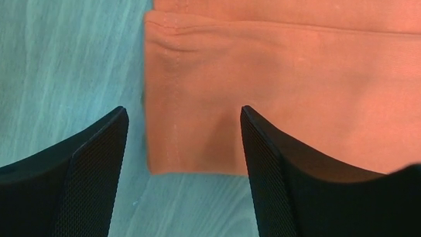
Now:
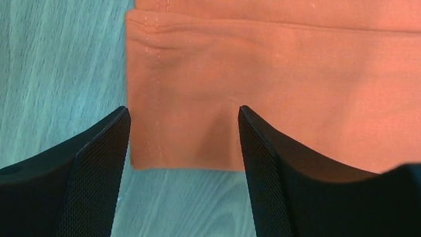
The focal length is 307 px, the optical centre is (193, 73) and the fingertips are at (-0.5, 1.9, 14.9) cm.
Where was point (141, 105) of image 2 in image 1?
[159, 108]
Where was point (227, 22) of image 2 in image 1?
[249, 24]
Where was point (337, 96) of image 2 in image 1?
[359, 101]
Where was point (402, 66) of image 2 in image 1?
out of view
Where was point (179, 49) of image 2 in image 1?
[199, 51]
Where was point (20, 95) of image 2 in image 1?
[36, 97]
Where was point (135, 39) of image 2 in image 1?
[153, 41]
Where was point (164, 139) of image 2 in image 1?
[182, 144]
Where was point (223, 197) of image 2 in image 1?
[240, 202]
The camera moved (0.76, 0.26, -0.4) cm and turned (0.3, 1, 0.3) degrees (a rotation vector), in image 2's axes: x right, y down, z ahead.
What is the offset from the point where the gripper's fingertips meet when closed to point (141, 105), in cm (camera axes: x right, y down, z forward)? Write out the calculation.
Same point in image 1: (159, 108)
Lens distortion: small
Corrected for the turn = (159, 108) rotated by (-0.3, -1, -0.3) degrees = (154, 110)
Disparity in x = 154 - 141 = 13 px
Pixels from centre = 154 - 193 = -39 px
Depth = (focal length * move right - pixels from centre * move ahead) / disparity = (307 * 0.76 - (-39) * (-0.4)) / 13 = (233.32 - 15.6) / 13 = 217.72 / 13 = 16.7 cm
Right of the camera = (x - centre x) * depth / focal length = (141 - 193) * 16.7 / 307 = -2.8 cm
Down from the camera = (y - centre y) * depth / focal length = (105 - 73) * 16.7 / 307 = 1.7 cm
From the fingertips = (right, down, depth) - fingertips = (-2.8, 1.7, 16.7) - (-0.5, 1.9, 14.9) = (-2.3, -0.2, 1.8) cm
If I closed now, would that point be between the fingertips? maybe
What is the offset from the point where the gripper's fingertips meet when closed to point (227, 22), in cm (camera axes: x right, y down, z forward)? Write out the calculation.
Same point in image 1: (249, 24)
Lens distortion: small
Corrected for the turn = (249, 24) rotated by (-0.3, -1, -0.3) degrees = (243, 26)
Disparity in x = 243 - 227 = 16 px
Pixels from centre = 243 - 193 = 50 px
Depth = (focal length * move right - pixels from centre * move ahead) / disparity = (307 * 0.76 - 50 * (-0.4)) / 16 = (233.32 - (-20)) / 16 = 253.32 / 16 = 15.8 cm
Right of the camera = (x - centre x) * depth / focal length = (227 - 193) * 15.8 / 307 = 1.7 cm
Down from the camera = (y - centre y) * depth / focal length = (22 - 73) * 15.8 / 307 = -2.6 cm
From the fingertips = (right, down, depth) - fingertips = (1.7, -2.6, 15.8) - (-0.5, 1.9, 14.9) = (2.2, -4.5, 0.9) cm
If I closed now, would that point be between the fingertips? no
